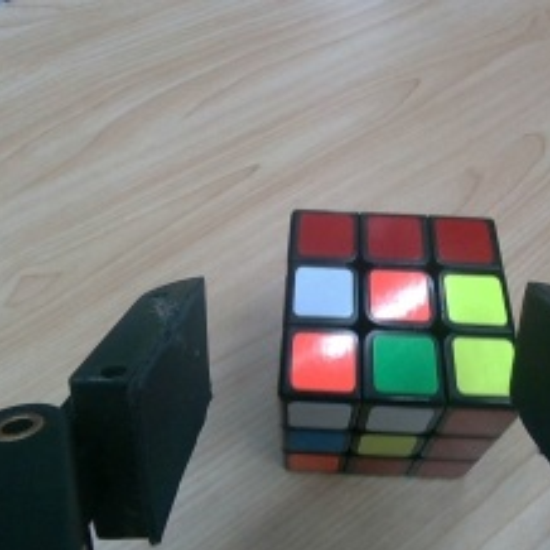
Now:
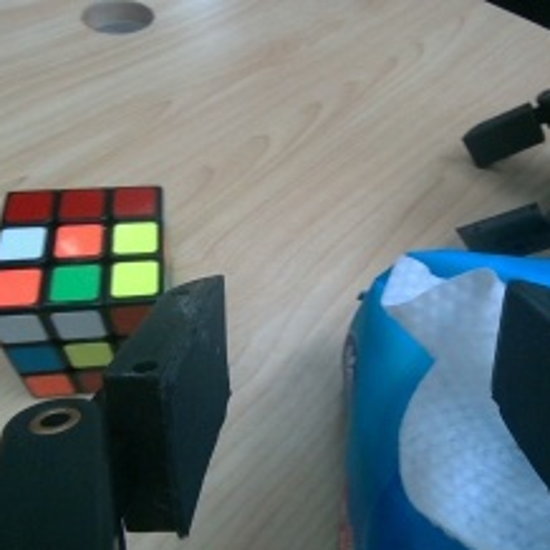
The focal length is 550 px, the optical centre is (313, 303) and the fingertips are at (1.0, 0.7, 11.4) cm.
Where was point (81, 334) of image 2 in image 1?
[393, 428]
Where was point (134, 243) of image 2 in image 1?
[475, 308]
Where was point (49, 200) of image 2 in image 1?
[350, 227]
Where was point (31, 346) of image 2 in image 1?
[321, 432]
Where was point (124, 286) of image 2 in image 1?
[471, 376]
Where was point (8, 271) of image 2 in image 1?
[311, 334]
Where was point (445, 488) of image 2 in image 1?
out of view
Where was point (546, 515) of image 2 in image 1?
out of view
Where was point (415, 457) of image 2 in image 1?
out of view
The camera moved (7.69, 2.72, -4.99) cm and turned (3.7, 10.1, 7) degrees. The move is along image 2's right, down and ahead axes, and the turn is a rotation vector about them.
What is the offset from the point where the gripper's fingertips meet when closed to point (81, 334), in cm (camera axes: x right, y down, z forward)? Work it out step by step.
In image 1: (393, 428)
Lens distortion: small
Without the rotation = (393, 428) rotated by (-3.7, -10.1, -7) degrees = (313, 459)
Shift in x = 313 − 81 = 232 px
Pixels from centre = 313 − 313 = 0 px
Depth = (focal length × move right − pixels from centre × move ahead) ÷ shift = (550 × 7.69 − 0 × (-4.99)) ÷ 232 = (4229.5 − 0) ÷ 232 = 4229.5 ÷ 232 = 18.2 cm
Right of the camera = (x − centre x) × depth ÷ focal length = (81 − 313) × 18.2 ÷ 550 = -7.7 cm
Down from the camera = (y − centre y) × depth ÷ focal length = (334 − 303) × 18.2 ÷ 550 = 1.0 cm
From the fingertips = (right, down, depth) − fingertips = (-7.7, 1.0, 18.2) − (1.0, 0.7, 11.4) = (-8.7, 0.3, 6.8) cm
Between the fingers? no
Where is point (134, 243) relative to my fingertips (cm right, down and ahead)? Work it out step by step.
In image 1: (475, 308)
Lens distortion: small
Without the rotation = (475, 308) rotated by (-3.7, -10.1, -7) degrees = (376, 329)
Shift in x = 376 − 134 = 242 px
Pixels from centre = 376 − 313 = 63 px
Depth = (focal length × move right − pixels from centre × move ahead) ÷ shift = (550 × 7.69 − 63 × (-4.99)) ÷ 242 = (4229.5 − (-314.37)) ÷ 242 = 4543.87 ÷ 242 = 18.8 cm
Right of the camera = (x − centre x) × depth ÷ focal length = (134 − 313) × 18.8 ÷ 550 = -6.1 cm
Down from the camera = (y − centre y) × depth ÷ focal length = (243 − 303) × 18.8 ÷ 550 = -2.1 cm
From the fingertips = (right, down, depth) − fingertips = (-6.1, -2.1, 18.8) − (1.0, 0.7, 11.4) = (-7.1, -2.8, 7.4) cm
Between the fingers? no
